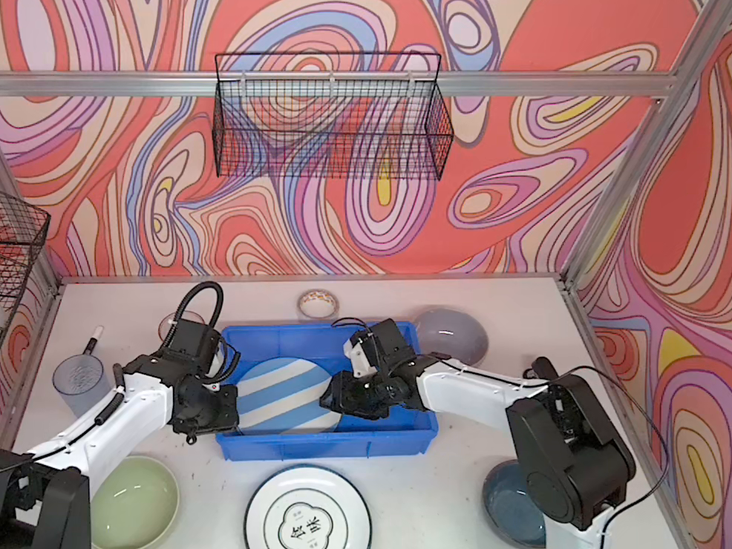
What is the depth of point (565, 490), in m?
0.53
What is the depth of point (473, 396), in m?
0.64
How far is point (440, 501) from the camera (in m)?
0.91
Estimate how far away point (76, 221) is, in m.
1.15
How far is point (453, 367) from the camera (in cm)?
71.1
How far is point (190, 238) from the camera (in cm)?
120.3
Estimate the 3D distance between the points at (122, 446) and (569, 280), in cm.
113.0
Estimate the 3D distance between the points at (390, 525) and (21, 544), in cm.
58.3
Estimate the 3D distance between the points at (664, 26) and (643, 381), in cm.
61.3
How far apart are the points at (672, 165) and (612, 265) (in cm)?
23.1
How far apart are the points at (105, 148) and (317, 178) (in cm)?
41.6
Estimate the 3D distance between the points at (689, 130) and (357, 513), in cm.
86.5
